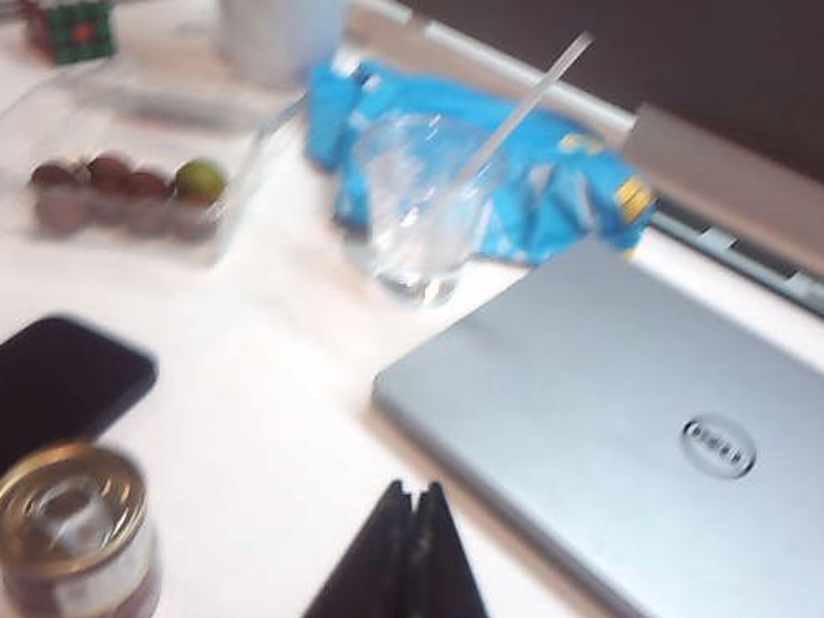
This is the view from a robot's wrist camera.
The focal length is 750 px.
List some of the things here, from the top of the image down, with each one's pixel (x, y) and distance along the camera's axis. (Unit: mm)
- white straw: [580, 43]; 416 mm
- brown round fruit: [106, 165]; 520 mm
- brown round fruit: [50, 173]; 501 mm
- green round fruit: [205, 180]; 518 mm
- brown round fruit: [140, 183]; 509 mm
- blue plastic bag: [562, 185]; 564 mm
- brown round fruit: [121, 190]; 506 mm
- brown round fruit: [58, 210]; 458 mm
- brown round fruit: [193, 218]; 462 mm
- brown round fruit: [145, 218]; 458 mm
- clear plastic cup: [424, 228]; 443 mm

